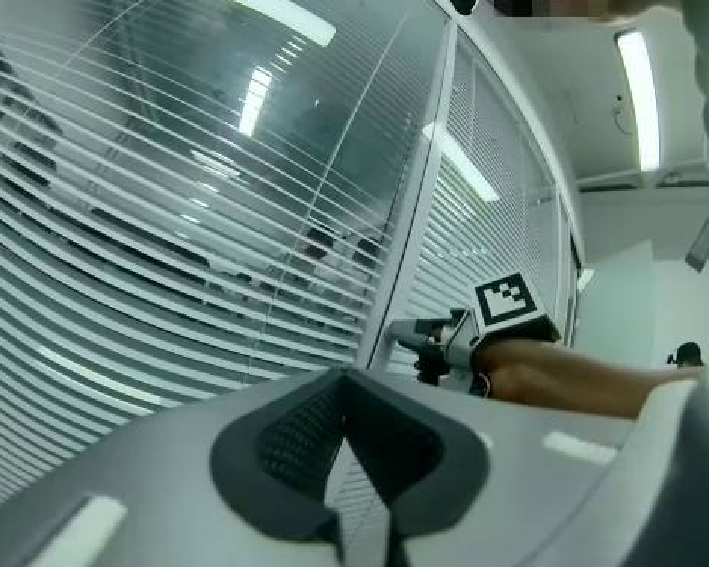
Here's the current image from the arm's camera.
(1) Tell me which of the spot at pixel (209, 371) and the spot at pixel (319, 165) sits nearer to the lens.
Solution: the spot at pixel (209, 371)
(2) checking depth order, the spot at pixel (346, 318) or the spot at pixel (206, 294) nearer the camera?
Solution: the spot at pixel (206, 294)
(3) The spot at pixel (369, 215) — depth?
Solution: 35.6 centimeters
